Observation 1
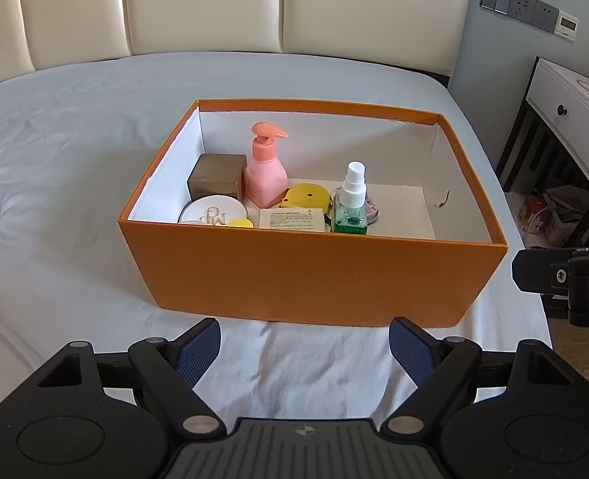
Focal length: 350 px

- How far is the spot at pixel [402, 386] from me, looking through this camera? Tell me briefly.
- Roughly 26.6 centimeters from the viewpoint.
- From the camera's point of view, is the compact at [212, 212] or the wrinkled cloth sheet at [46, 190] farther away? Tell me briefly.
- The wrinkled cloth sheet is farther.
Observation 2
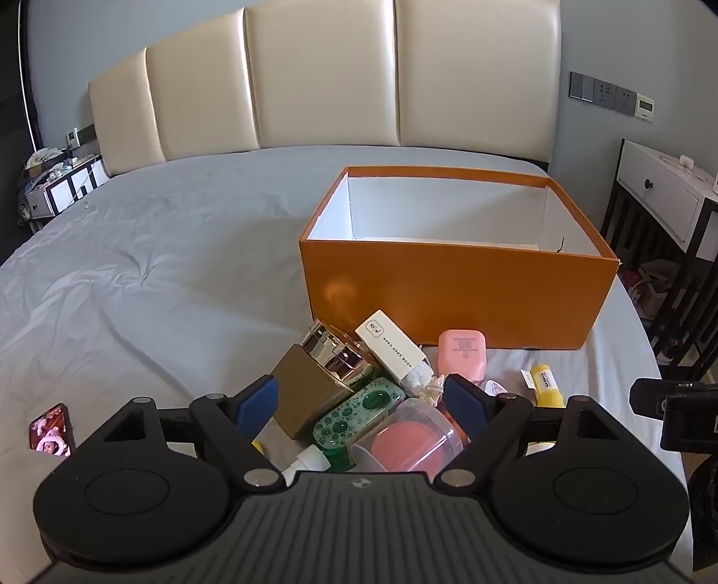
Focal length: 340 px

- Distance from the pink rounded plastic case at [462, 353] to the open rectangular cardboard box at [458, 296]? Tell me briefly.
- Looks like 4.9 centimeters.
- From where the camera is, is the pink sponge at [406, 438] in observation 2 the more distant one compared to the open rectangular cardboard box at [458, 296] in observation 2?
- No
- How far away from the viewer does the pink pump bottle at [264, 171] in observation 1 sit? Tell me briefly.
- Somewhere near 38.0 centimeters.
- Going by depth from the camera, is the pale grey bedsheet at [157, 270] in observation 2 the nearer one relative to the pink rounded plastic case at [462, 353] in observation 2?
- No
